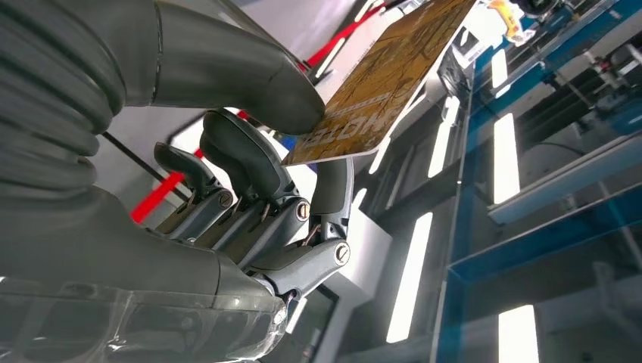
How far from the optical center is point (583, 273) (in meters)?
1.709

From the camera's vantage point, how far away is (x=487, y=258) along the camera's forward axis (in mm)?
2099

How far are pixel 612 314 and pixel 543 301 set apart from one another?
1.011ft

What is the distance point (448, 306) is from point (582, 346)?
2.354ft

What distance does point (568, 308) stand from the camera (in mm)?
1647

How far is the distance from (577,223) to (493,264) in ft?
1.732

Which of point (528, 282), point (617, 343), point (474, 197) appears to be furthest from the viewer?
point (474, 197)

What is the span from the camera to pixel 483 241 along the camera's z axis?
2333 millimetres

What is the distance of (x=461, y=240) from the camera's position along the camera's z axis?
7.884ft

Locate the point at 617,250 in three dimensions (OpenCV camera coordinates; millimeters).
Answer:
(1527, 337, 1660)

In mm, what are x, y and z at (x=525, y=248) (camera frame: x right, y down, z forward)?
(1252, 387, 1980)

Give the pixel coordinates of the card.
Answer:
(387, 79)

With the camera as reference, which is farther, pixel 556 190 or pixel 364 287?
pixel 364 287

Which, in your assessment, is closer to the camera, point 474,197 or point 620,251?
point 620,251

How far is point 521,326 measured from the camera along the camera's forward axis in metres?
1.677

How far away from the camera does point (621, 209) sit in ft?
5.586

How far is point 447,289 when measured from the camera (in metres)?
2.172

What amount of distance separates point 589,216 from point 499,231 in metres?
0.577
